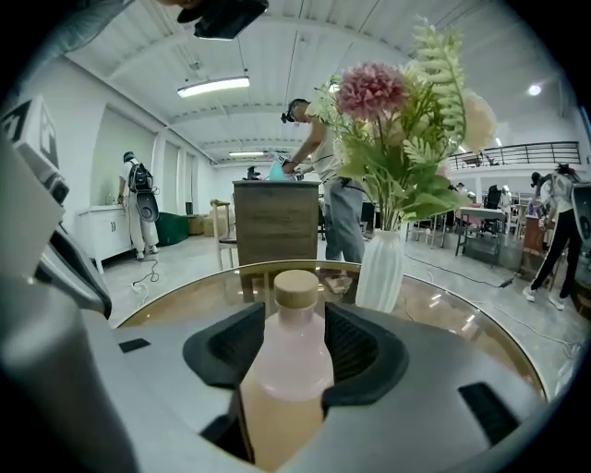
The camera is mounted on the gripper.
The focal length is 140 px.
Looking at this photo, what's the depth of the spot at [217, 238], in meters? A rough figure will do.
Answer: 0.82
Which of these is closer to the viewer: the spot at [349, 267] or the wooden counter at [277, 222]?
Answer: spot at [349, 267]
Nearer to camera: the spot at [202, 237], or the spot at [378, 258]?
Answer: spot at [378, 258]
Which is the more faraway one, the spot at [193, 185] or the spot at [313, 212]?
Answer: spot at [193, 185]
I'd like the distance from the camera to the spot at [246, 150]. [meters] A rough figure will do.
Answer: 3.94
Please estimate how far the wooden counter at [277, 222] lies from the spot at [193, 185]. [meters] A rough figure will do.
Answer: 4.66
